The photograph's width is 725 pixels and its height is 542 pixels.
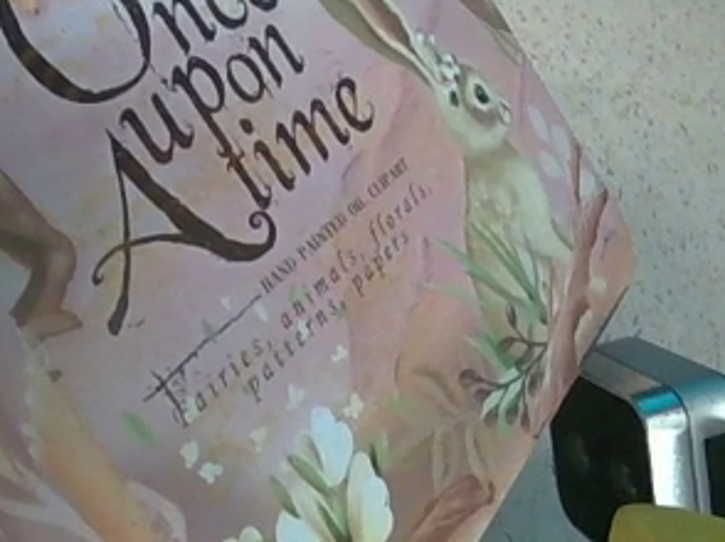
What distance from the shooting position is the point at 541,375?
19.1 centimetres

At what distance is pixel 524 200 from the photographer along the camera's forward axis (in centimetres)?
20.3

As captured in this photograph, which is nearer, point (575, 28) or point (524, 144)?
point (524, 144)

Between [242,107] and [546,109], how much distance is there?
0.298ft

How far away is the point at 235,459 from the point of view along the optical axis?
0.446 ft

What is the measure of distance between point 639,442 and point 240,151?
0.099 m

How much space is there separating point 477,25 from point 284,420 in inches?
4.20

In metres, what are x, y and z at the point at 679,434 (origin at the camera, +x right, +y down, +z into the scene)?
(0.060, 0.031, 0.191)

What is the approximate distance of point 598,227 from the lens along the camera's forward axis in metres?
0.222

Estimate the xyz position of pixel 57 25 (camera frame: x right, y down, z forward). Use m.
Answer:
(-0.044, -0.035, 0.133)

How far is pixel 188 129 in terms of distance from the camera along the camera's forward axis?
0.145 metres

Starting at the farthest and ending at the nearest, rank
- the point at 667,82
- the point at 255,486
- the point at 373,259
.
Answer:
the point at 667,82 > the point at 373,259 > the point at 255,486

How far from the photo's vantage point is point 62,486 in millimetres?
117

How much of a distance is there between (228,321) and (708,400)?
0.101m

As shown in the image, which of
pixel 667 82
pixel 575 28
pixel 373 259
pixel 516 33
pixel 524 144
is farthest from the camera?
pixel 667 82

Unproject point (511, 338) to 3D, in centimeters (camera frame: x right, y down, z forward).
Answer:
(2.8, 1.3, 18.8)

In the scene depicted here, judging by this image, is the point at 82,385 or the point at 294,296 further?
the point at 294,296

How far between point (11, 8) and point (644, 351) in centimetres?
15.0

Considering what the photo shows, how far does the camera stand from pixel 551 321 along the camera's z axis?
7.83 inches

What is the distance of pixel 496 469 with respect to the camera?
0.576 ft

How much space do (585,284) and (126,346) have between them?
0.379 ft

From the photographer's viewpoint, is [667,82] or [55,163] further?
[667,82]

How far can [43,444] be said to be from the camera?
11.6cm
